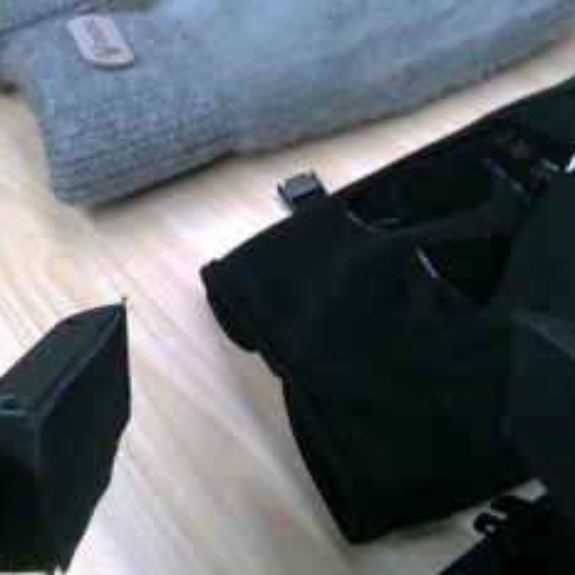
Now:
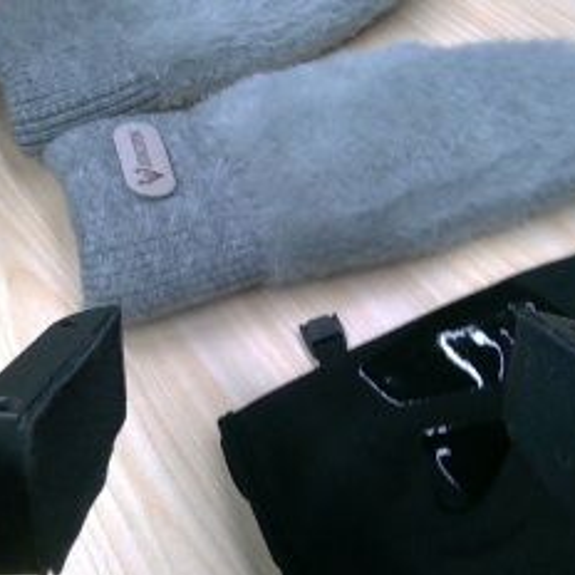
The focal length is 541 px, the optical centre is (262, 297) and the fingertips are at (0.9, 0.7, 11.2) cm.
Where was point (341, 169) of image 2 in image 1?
[298, 24]
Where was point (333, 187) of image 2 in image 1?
[292, 38]
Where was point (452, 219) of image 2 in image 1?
[418, 65]
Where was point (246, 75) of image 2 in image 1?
out of view
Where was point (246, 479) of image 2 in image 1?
[236, 306]
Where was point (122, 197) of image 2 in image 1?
[80, 67]
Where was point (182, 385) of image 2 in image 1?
[161, 257]
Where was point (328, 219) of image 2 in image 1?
[291, 65]
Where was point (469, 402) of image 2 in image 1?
[461, 223]
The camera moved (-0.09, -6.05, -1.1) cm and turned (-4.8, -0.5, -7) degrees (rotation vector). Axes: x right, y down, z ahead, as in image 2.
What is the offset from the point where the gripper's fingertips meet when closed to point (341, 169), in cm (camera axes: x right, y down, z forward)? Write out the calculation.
Match in image 1: (298, 24)
Lens distortion: small
Without the rotation = (298, 24) rotated by (4.8, 0.5, 7) degrees = (342, -29)
Disparity in y = -29 − 169 = -198 px
Pixels from centre = -29 − 297 = -326 px
Depth = (focal length × move down − pixels from centre × move ahead) ÷ disparity = (541 × (-6.05) − (-326) × (-1.1)) ÷ (-198) = (-3273.05 − 358.6) ÷ (-198) = -3631.65 ÷ (-198) = 18.3 cm
Right of the camera = (x − centre x) × depth ÷ focal length = (341 − 262) × 18.3 ÷ 541 = 2.7 cm
Down from the camera = (y − centre y) × depth ÷ focal length = (169 − 297) × 18.3 ÷ 541 = -4.3 cm
From the fingertips = (right, down, depth) − fingertips = (2.7, -4.3, 18.3) − (0.9, 0.7, 11.2) = (1.8, -5.0, 7.1) cm
If I closed now, would that point be between the fingertips? no
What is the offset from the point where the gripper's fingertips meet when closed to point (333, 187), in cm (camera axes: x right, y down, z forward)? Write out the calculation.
Match in image 1: (292, 38)
Lens distortion: small
Without the rotation = (292, 38) rotated by (4.8, 0.5, 7) degrees = (334, -14)
Disparity in y = -14 − 187 = -201 px
Pixels from centre = -14 − 297 = -311 px
Depth = (focal length × move down − pixels from centre × move ahead) ÷ disparity = (541 × (-6.05) − (-311) × (-1.1)) ÷ (-201) = (-3273.05 − 342.1) ÷ (-201) = -3615.15 ÷ (-201) = 18.0 cm
Right of the camera = (x − centre x) × depth ÷ focal length = (333 − 262) × 18.0 ÷ 541 = 2.4 cm
Down from the camera = (y − centre y) × depth ÷ focal length = (187 − 297) × 18.0 ÷ 541 = -3.7 cm
From the fingertips = (right, down, depth) − fingertips = (2.4, -3.7, 18.0) − (0.9, 0.7, 11.2) = (1.5, -4.4, 6.8) cm
If I closed now, would that point be between the fingertips? no
